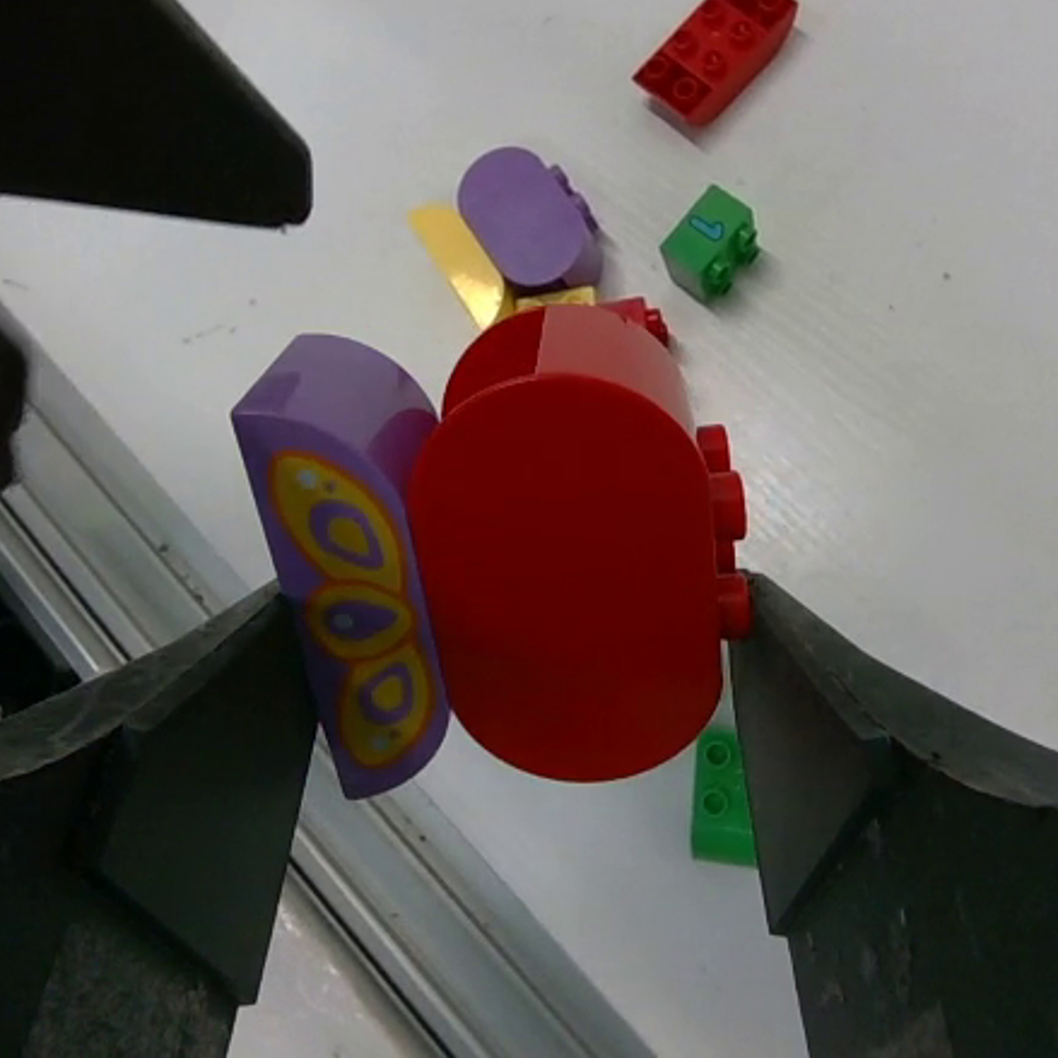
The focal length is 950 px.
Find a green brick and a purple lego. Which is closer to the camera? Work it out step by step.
Green brick: pixel (712, 244), depth ≈ 34.5 cm
Purple lego: pixel (336, 420), depth ≈ 12.1 cm
Compare the depths: 12.1 < 34.5
Answer: purple lego
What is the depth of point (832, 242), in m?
0.365
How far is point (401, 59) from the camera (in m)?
0.432
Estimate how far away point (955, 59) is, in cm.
36.6
